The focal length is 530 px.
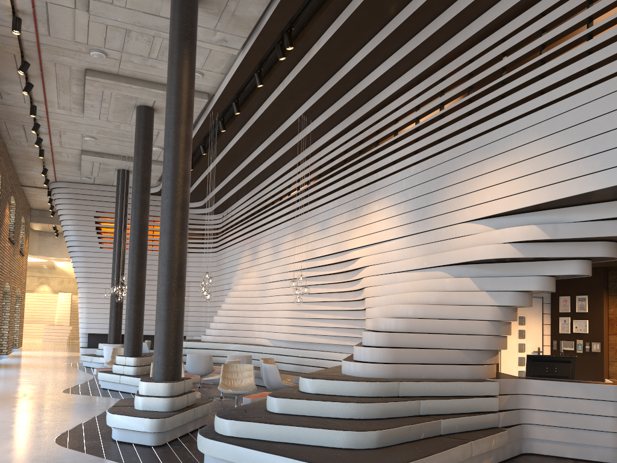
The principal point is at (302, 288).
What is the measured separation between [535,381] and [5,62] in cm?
1045

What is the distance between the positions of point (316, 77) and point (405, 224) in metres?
3.19

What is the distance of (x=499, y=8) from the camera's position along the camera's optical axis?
6.29 m

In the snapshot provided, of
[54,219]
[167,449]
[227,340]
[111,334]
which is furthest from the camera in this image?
[54,219]

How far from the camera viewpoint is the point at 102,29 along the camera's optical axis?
8596mm

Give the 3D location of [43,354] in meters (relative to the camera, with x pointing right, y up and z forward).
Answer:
(-9.91, -2.49, 20.35)

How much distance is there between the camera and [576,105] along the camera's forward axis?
5368mm

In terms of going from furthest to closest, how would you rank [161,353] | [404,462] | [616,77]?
[161,353] > [616,77] > [404,462]

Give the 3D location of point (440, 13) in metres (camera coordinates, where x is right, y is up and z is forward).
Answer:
(1.79, 3.58, 6.91)

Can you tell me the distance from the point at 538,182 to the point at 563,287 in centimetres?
373

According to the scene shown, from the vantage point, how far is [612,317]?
26.7 feet

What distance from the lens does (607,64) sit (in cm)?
522

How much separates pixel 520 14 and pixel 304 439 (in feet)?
17.7

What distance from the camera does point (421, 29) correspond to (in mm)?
7293

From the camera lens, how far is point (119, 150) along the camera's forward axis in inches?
583

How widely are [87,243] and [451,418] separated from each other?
16.2 m

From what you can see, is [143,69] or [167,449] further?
[143,69]

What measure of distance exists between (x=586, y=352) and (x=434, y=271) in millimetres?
3130

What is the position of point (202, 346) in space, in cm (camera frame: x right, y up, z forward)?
(-268, -156, 1430)

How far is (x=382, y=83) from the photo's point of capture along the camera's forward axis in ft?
28.1

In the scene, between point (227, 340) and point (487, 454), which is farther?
point (227, 340)

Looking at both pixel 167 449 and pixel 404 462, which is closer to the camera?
pixel 404 462

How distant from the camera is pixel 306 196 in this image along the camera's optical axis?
38.8ft
